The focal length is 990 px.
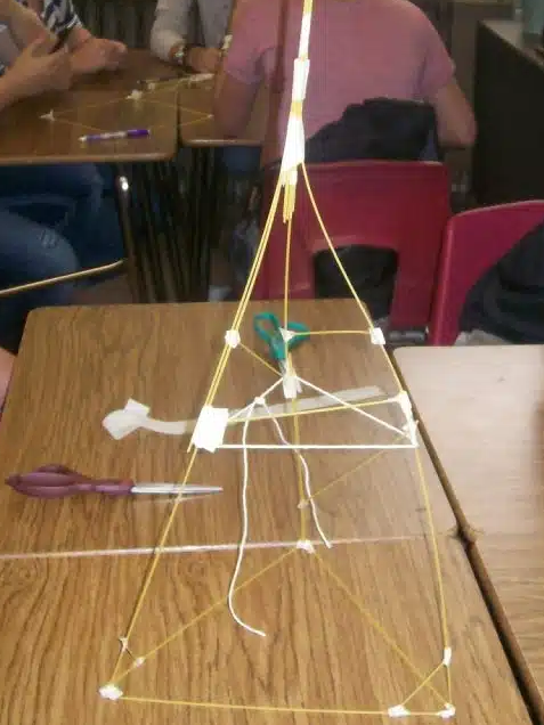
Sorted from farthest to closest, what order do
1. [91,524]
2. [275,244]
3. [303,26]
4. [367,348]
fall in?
1. [275,244]
2. [367,348]
3. [91,524]
4. [303,26]

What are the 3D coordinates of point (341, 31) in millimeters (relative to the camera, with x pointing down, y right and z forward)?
(-729, 153, 2137)

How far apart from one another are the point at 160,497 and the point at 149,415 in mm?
154

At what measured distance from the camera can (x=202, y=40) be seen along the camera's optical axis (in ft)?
11.1

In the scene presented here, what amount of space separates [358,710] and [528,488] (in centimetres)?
32

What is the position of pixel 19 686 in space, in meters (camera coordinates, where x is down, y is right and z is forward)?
(0.23, -0.18, 0.74)

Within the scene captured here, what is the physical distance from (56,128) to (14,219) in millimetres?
246

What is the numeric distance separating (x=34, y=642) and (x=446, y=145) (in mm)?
1901

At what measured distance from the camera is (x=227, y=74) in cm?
228

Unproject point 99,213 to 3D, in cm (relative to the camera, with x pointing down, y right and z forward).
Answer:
(-42, -49, 280)

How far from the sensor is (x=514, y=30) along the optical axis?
3.65 meters

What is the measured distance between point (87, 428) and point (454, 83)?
1645 millimetres

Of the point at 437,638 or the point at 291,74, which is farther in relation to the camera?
the point at 291,74

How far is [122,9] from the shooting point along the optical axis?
3943 mm

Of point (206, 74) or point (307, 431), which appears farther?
point (206, 74)

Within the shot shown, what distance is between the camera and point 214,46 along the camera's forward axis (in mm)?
3348

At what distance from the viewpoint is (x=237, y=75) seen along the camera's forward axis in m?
2.27

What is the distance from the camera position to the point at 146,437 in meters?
1.04

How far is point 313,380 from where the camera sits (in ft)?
3.73

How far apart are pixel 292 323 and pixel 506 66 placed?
256 centimetres

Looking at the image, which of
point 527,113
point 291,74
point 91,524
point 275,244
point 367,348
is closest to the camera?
point 91,524

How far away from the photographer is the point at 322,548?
879 mm

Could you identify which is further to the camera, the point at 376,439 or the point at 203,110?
the point at 203,110
